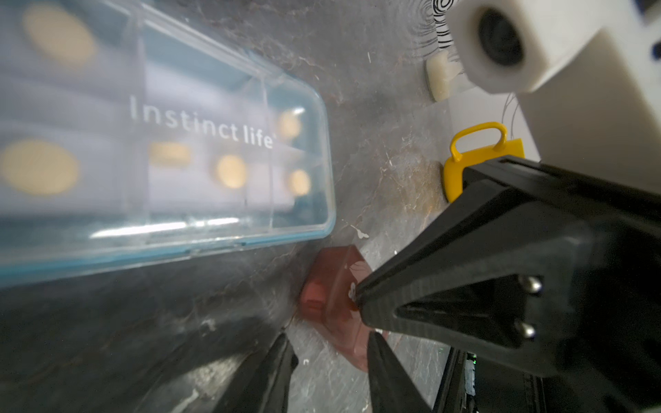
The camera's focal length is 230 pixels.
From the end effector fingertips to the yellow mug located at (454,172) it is 31.9 centimetres.
